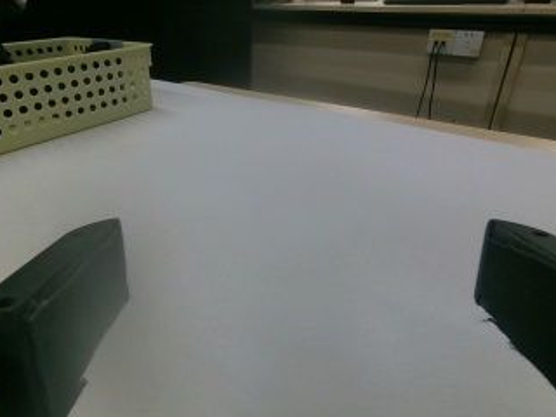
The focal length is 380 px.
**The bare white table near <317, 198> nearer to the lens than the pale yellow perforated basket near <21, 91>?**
Yes

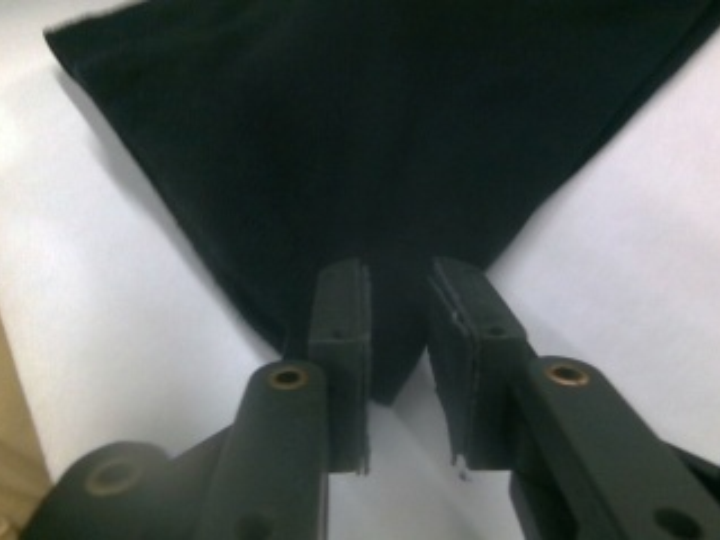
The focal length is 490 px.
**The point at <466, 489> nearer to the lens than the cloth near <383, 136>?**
Yes

